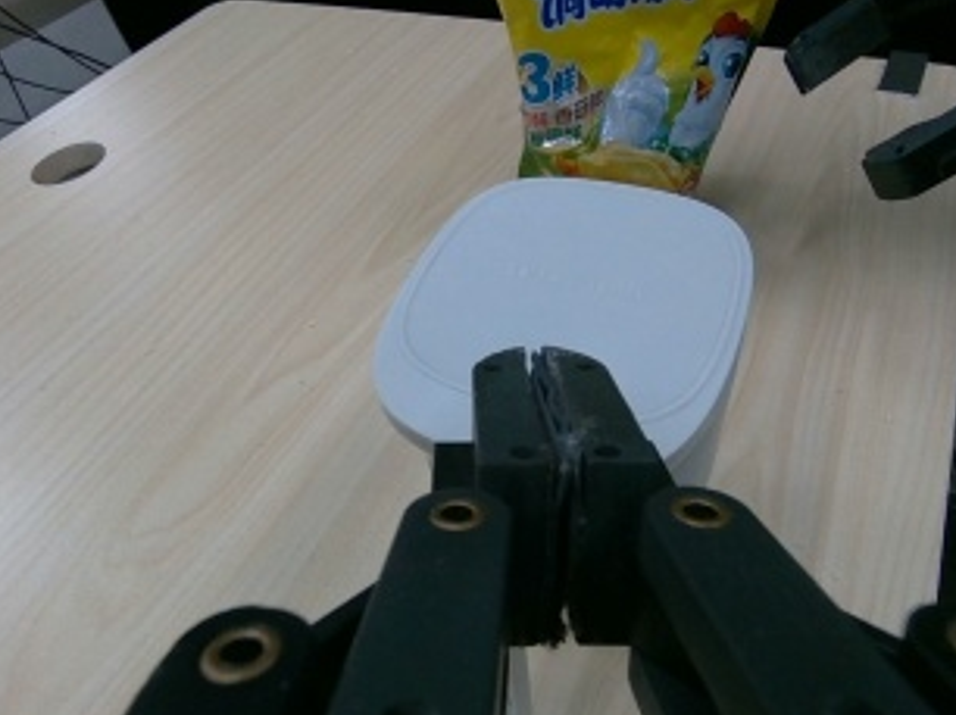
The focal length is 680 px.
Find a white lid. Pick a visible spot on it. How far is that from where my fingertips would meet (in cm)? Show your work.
Where the fingertips would meet: pixel (539, 401), depth ≈ 11.4 cm
White lid: pixel (585, 288), depth ≈ 15.2 cm
Ahead = object depth - fingertip depth = 15.2 - 11.4 = 3.8 cm
Right of the fingertips ≈ 1.4 cm
Down from the fingertips ≈ -2.3 cm
Total distance = sqrt(ahead^2 + right^2 + down^2) = sqrt(3.8^2 + 1.4^2 + (-2.3)^2) = 4.7 cm
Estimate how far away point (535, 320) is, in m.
0.14
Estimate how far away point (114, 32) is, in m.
1.47
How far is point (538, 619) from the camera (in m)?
0.08
